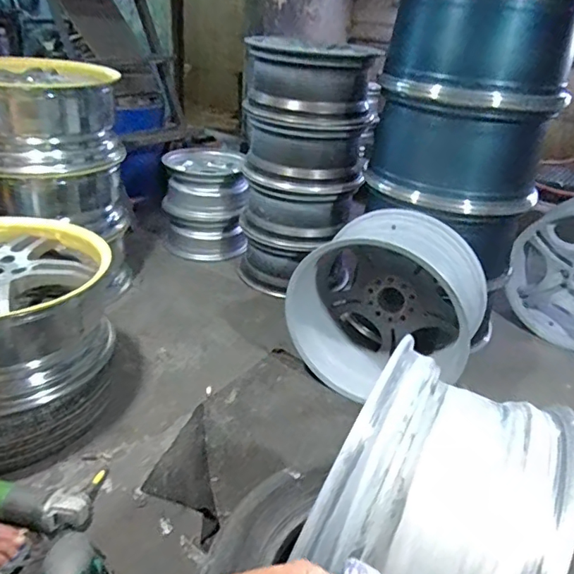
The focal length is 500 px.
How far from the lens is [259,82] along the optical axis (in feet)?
5.078

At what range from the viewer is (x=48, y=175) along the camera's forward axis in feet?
4.704

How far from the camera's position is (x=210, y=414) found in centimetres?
123.1

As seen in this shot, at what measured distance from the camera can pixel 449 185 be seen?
1374 millimetres

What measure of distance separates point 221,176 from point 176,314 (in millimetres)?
611

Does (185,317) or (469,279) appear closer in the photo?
(469,279)

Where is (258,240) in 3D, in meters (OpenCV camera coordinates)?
(-0.103, -0.169, 1.804)

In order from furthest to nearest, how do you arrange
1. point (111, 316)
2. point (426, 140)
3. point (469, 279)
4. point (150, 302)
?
point (150, 302) > point (111, 316) > point (426, 140) > point (469, 279)

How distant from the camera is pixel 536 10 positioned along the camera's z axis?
1.143 metres

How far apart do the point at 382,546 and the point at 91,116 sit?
1375 mm

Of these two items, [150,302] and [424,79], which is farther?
[150,302]

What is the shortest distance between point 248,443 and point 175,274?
2.772 ft

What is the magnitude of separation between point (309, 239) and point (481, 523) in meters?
1.300

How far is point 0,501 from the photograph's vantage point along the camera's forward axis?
93.8 cm

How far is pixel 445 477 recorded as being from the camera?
502 millimetres

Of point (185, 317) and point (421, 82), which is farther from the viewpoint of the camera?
point (185, 317)

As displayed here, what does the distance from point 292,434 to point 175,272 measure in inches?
34.46

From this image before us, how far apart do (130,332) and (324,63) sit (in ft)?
3.142

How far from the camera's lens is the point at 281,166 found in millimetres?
1636

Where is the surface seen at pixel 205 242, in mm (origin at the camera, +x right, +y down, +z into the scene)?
(-312, -172, 1921)

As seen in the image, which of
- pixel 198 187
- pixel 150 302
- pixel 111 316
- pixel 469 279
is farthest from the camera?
pixel 198 187

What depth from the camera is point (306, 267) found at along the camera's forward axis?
4.084ft

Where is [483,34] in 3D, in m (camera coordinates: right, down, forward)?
(0.465, -0.597, 1.187)
